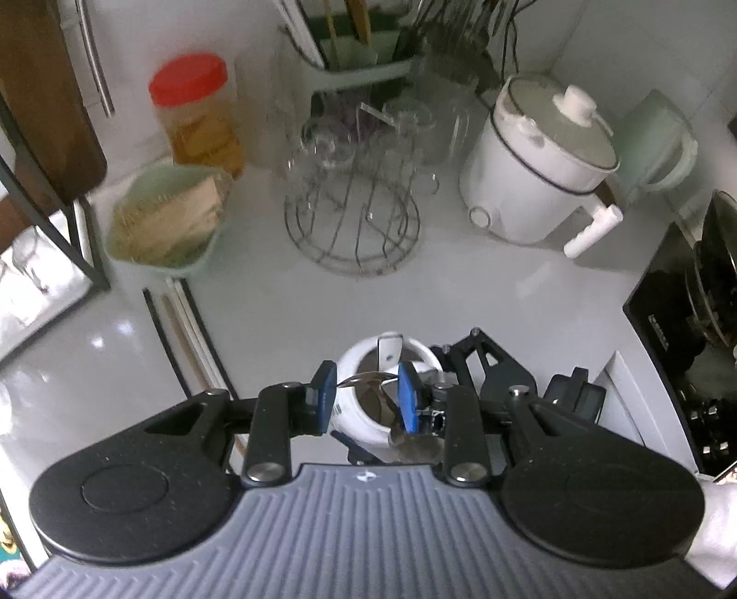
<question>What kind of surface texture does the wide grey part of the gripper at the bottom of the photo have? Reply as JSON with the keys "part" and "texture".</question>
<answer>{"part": "wide grey part of the gripper", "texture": "ridged"}</answer>
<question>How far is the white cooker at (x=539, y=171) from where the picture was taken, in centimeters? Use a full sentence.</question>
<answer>The distance from the camera to the white cooker at (x=539, y=171) is 33.6 centimetres.</answer>
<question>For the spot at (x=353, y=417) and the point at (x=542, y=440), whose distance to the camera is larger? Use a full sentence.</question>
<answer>In terms of distance to the camera, between the spot at (x=353, y=417) and the point at (x=542, y=440) the larger belongs to the spot at (x=353, y=417).</answer>
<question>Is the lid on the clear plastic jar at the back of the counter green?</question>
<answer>No, the lid on that jar is red.</answer>
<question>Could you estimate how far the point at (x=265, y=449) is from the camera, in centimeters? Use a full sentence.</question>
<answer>The distance from the camera to the point at (x=265, y=449) is 6.6 centimetres.</answer>
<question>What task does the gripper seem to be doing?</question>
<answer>It seems to be handling a metal utensil at the white cup-like container on the counter.</answer>
